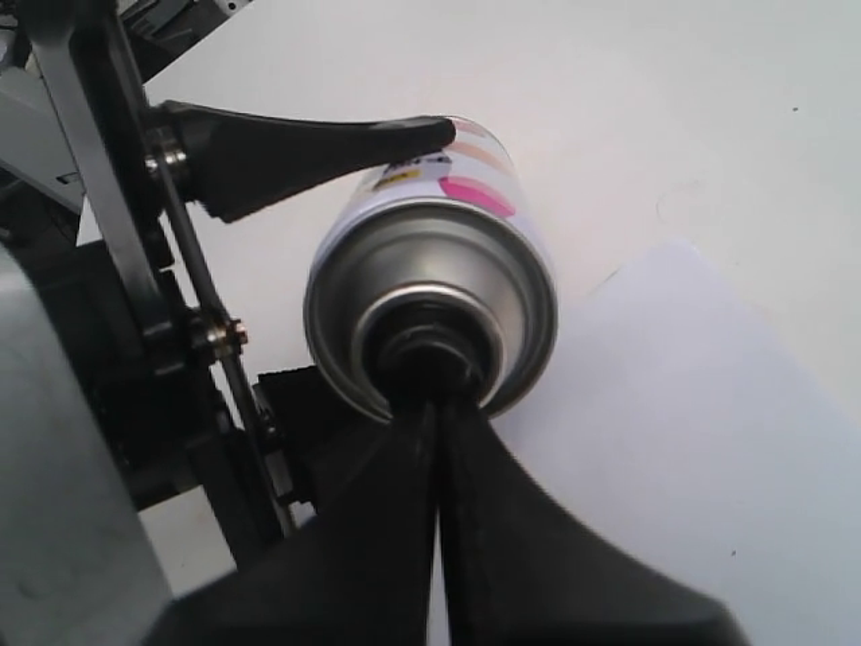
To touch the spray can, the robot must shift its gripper 0.2 centimeters to the right, 3.3 centimeters up and 3.2 centimeters forward.
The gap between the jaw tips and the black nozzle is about 2.5 centimeters.
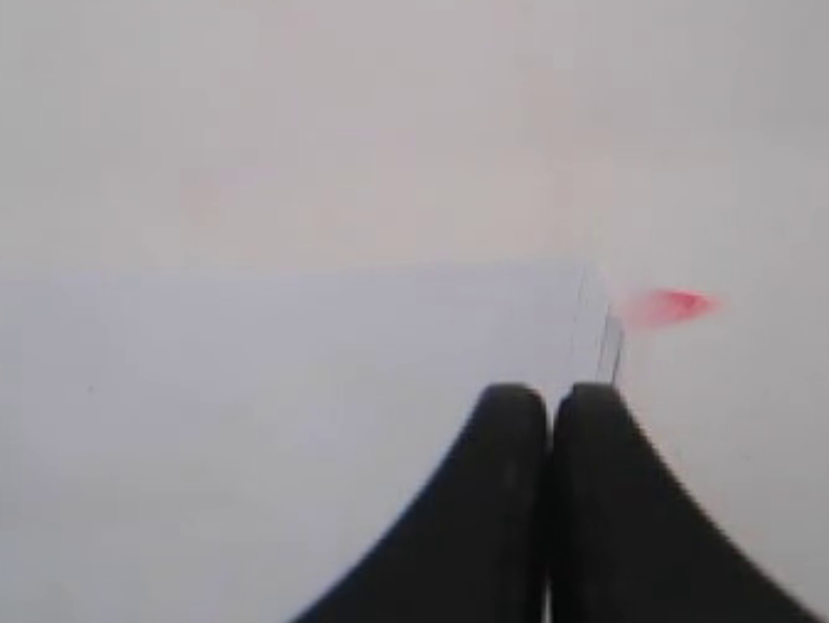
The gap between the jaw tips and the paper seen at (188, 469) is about 34.4 centimeters.
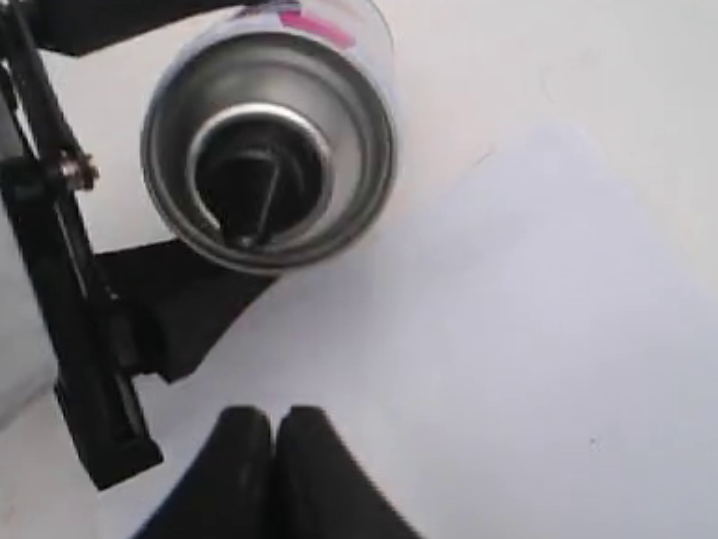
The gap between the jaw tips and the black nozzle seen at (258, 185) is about 9.9 centimeters.
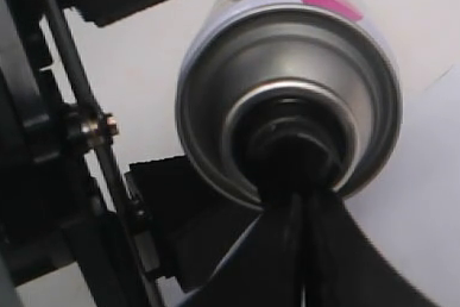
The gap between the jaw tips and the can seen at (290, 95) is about 3.8 centimeters.
